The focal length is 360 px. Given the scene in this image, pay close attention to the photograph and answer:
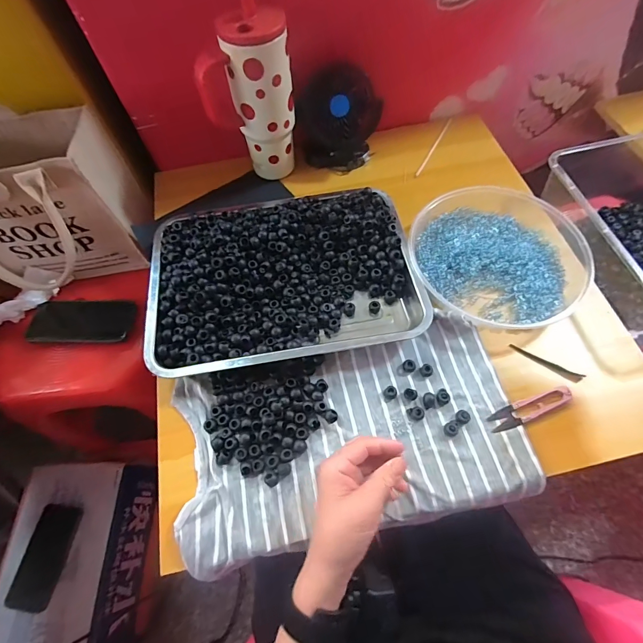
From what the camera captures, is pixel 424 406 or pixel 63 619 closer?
pixel 424 406

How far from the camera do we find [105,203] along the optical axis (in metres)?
0.51

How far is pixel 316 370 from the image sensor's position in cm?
45.1

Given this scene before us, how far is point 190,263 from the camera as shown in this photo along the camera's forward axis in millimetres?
475

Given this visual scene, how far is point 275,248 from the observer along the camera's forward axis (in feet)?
1.62

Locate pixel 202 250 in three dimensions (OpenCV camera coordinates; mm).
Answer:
(-159, -95, 483)

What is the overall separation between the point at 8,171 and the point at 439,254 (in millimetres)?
557

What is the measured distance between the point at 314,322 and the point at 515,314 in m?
0.26

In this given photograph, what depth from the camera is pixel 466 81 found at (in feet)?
2.06

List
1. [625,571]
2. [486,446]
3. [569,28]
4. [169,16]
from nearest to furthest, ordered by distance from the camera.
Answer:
[486,446] → [169,16] → [569,28] → [625,571]

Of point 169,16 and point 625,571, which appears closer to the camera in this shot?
point 169,16

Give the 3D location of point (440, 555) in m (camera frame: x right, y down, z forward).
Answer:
(0.145, 0.285, 0.443)

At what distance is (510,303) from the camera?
47.7cm

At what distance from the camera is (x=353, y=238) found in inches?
19.77

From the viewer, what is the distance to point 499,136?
728 mm

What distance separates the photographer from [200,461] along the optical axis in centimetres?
40.9

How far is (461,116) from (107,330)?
781mm

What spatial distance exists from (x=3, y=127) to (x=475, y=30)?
710mm

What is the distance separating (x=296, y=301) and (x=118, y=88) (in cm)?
39.8

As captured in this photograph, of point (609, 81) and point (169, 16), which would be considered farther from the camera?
point (609, 81)

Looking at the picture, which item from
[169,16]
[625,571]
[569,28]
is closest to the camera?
[169,16]

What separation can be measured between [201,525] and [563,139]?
966 mm

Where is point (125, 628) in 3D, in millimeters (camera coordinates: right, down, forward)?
(-383, 599, 708)
